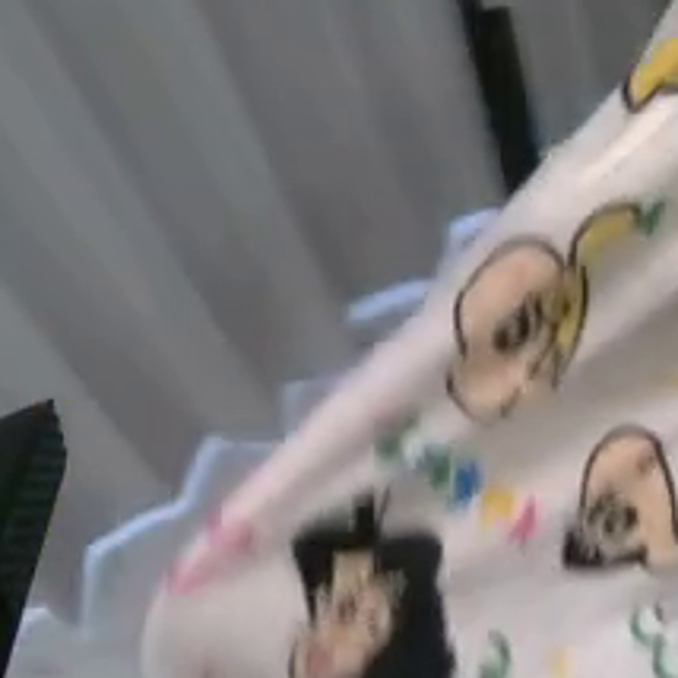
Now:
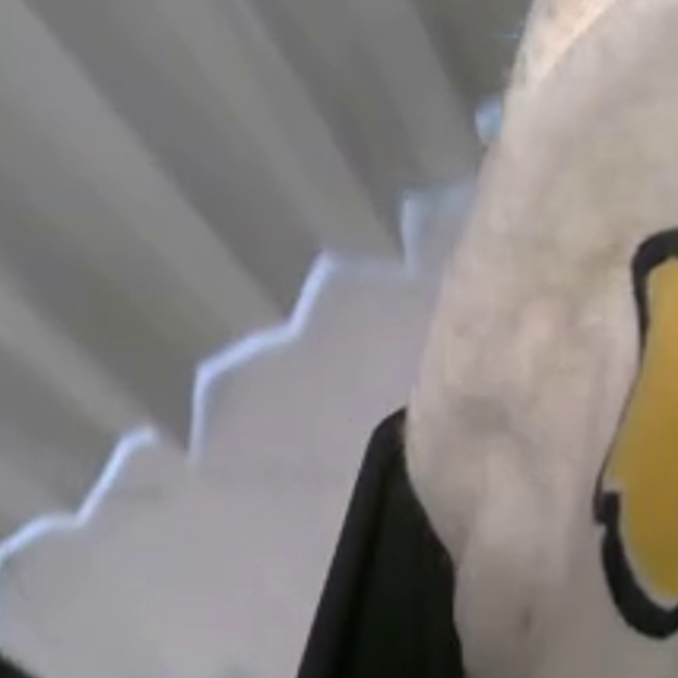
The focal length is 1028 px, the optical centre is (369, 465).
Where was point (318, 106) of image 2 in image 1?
[203, 298]
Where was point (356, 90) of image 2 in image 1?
[238, 283]
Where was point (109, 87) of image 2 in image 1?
[8, 282]
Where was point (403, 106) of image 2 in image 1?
[281, 297]
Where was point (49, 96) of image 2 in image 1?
out of view
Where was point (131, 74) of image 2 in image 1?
[29, 270]
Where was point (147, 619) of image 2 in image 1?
out of view
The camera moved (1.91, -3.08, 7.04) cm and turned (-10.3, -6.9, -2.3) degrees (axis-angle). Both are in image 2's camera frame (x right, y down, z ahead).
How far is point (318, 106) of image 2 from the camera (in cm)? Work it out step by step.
Match in image 1: (203, 298)
Lens distortion: small
Without the rotation = (203, 298) rotated by (10.3, 6.9, 2.3) degrees = (335, 99)
Parallax in x = 335 - 318 = 17 px
Pixels from centre = 335 - 369 = -34 px
Depth = (focal length × move right - pixels from centre × move ahead) / parallax = (1028 × 1.91 - (-34) × 7.04) / 17 = (1963.48 - (-239.36)) / 17 = 2202.84 / 17 = 129.6 cm
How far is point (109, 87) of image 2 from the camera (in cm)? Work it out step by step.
Match in image 1: (8, 282)
Lens distortion: small
Without the rotation = (8, 282) rotated by (10.3, 6.9, 2.3) degrees = (139, 80)
Parallax in x = 139 - 109 = 30 px
Pixels from centre = 139 - 369 = -230 px
Depth = (focal length × move right - pixels from centre × move ahead) / parallax = (1028 × 1.91 - (-230) × 7.04) / 30 = (1963.48 - (-1619.2)) / 30 = 3582.68 / 30 = 119.4 cm
